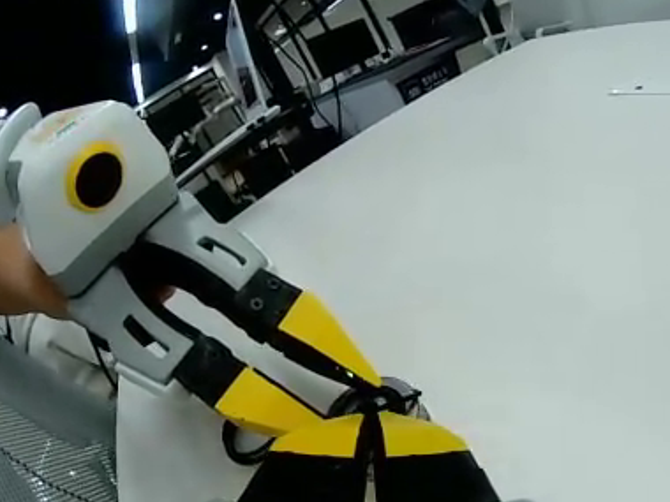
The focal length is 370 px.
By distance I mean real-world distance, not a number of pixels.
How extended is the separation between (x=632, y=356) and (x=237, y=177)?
3.675m

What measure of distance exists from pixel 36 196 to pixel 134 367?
7.7 centimetres

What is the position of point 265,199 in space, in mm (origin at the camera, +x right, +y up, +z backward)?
(-116, 84, -610)

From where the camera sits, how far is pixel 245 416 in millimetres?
125

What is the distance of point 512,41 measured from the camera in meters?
1.958

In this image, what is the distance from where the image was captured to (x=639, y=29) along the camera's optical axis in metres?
0.511

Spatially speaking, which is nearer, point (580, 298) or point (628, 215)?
point (580, 298)

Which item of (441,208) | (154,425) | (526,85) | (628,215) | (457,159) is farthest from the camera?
(526,85)

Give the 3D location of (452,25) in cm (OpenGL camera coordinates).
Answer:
(79.9, 157.2, -217.9)

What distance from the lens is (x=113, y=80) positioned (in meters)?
3.794

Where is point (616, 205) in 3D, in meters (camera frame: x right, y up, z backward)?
(0.168, 0.027, -0.178)

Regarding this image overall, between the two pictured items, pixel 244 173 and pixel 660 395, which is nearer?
pixel 660 395

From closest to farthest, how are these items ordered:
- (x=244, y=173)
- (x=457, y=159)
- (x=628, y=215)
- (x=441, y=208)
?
(x=628, y=215), (x=441, y=208), (x=457, y=159), (x=244, y=173)

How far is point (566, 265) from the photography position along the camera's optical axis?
0.167 metres

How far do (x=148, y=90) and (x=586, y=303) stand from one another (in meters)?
5.517

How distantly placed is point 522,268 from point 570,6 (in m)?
2.348

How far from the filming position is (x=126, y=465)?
0.201 m

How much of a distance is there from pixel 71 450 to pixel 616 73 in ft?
2.331

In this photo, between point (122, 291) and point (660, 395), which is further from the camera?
point (122, 291)

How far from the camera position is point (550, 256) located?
0.179 m

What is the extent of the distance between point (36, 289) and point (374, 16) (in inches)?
171.40

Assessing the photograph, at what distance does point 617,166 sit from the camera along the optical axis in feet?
0.674

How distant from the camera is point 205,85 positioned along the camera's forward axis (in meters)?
4.518
